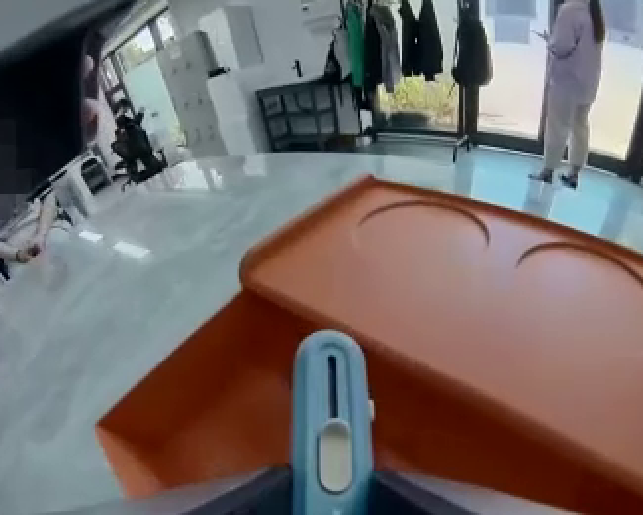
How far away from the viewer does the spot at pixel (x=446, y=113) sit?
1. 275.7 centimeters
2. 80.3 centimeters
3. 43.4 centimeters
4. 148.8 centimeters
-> 1
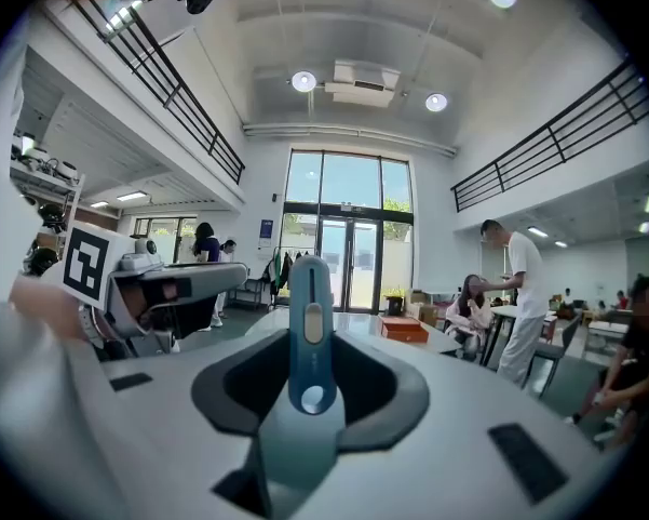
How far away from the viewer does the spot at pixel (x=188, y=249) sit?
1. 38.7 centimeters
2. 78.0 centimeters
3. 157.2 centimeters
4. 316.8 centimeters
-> 4
